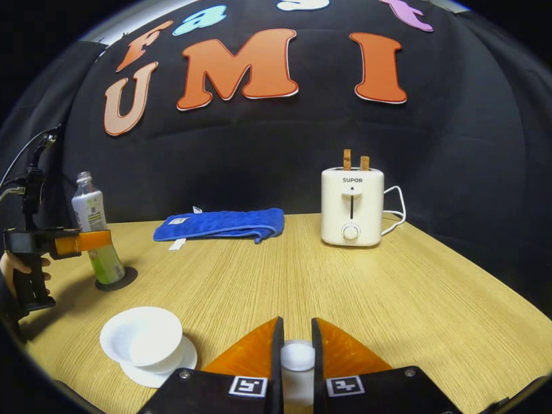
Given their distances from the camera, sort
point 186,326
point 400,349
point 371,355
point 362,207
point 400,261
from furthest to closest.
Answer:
1. point 362,207
2. point 400,261
3. point 186,326
4. point 400,349
5. point 371,355

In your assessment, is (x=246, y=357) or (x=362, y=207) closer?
(x=246, y=357)

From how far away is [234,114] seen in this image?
56.4 centimetres

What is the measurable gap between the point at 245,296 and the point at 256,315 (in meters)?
0.047

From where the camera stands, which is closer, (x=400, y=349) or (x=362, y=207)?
(x=400, y=349)

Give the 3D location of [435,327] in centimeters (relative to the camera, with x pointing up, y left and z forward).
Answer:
(-14.8, -17.6, 15.2)

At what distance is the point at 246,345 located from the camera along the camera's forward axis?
9.7 cm

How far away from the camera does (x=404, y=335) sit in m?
0.156

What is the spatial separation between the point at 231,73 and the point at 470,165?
2.597 feet

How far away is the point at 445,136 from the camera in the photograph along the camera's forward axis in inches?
19.59

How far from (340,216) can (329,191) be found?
0.060m

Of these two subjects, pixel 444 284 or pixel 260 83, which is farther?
pixel 260 83

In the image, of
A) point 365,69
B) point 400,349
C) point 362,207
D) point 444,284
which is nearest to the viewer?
point 400,349

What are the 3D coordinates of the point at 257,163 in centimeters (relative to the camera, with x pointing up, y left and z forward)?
(14.5, 5.5, 61.5)

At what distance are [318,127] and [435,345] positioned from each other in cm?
60.4

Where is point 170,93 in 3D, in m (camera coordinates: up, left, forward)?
(0.419, 0.342, 0.536)

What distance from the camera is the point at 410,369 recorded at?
0.170 feet

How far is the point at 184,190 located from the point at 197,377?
2.193ft

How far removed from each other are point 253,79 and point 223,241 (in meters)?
0.517

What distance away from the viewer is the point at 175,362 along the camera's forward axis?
0.362 feet

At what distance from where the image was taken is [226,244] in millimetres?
471

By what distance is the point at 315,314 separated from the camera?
8.71 inches

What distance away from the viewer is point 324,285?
28.5cm
